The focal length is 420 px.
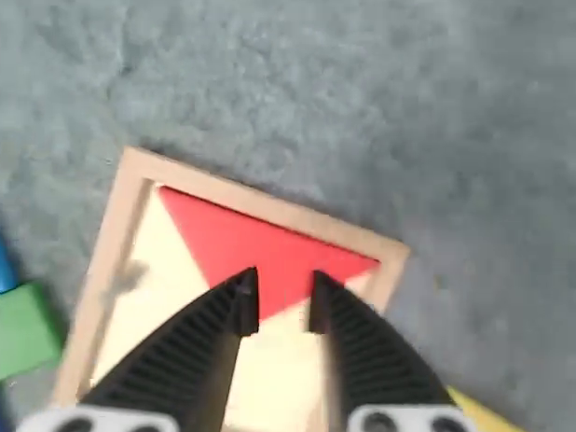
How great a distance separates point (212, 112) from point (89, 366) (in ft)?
0.397

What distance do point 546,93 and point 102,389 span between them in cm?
18.5

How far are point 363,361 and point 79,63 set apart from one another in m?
0.151

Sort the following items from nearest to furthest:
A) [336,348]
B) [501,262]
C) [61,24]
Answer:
[336,348] → [61,24] → [501,262]

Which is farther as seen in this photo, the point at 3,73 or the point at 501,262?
the point at 501,262

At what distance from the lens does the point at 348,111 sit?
0.556 feet

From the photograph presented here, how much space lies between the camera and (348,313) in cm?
11.1

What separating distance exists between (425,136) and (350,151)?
3.1 cm

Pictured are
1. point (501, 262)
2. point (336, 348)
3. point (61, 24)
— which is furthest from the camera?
point (501, 262)

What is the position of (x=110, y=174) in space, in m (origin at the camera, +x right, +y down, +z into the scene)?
(-0.072, -0.017, 0.172)

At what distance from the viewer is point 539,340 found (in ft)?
0.625

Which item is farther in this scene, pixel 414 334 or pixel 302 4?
pixel 414 334

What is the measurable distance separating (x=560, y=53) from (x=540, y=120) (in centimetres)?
2.7

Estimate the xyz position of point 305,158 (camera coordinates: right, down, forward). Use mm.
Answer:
(7, -24, 173)

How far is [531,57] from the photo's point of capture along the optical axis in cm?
16.7

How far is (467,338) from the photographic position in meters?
0.190

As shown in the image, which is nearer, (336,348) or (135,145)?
(336,348)

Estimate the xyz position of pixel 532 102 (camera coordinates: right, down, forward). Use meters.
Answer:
(0.099, -0.046, 0.170)

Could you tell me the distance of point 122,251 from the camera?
0.171m

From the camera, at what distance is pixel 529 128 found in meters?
0.172

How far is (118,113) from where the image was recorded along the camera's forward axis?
0.168 meters

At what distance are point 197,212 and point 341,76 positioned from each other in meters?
0.078

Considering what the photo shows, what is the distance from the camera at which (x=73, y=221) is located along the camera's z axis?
0.176 metres
